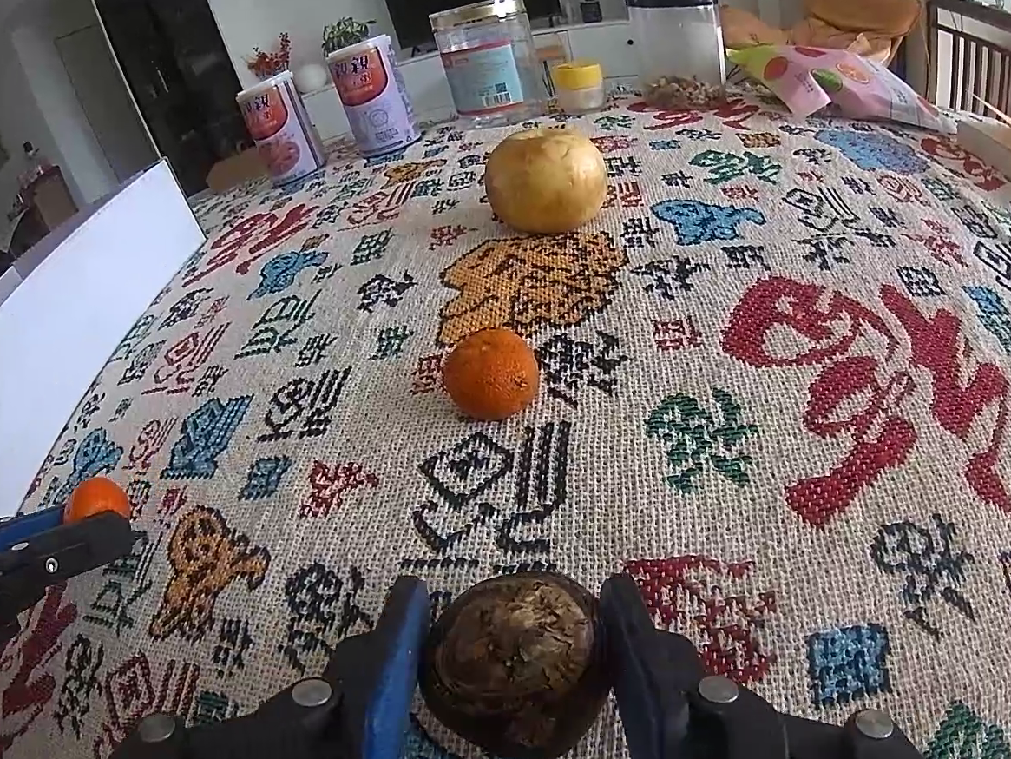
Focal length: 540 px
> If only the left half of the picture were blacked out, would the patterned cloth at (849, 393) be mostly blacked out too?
no
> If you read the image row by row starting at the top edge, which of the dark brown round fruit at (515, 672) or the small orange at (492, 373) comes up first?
the small orange
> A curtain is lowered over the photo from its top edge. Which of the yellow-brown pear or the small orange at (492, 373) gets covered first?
the yellow-brown pear
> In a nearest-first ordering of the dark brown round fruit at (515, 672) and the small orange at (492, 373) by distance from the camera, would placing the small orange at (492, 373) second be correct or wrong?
correct
